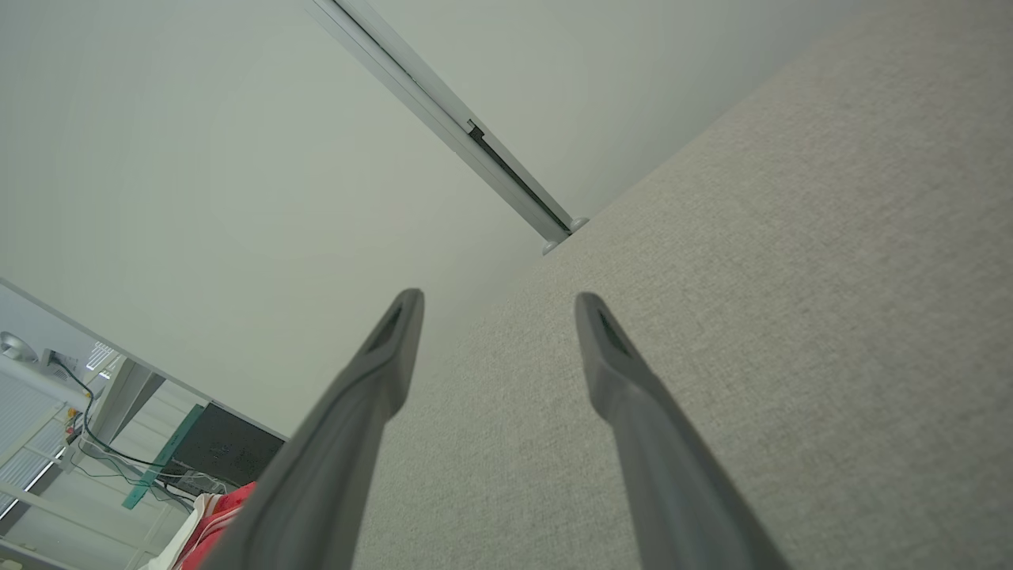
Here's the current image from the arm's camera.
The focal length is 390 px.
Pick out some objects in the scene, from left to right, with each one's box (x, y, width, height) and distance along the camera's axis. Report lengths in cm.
white partition panel: [0, 0, 541, 434], 71.1 cm
green strip: [122, 405, 82, 104], 156.0 cm
white partition panel: [341, 0, 521, 217], 60.0 cm

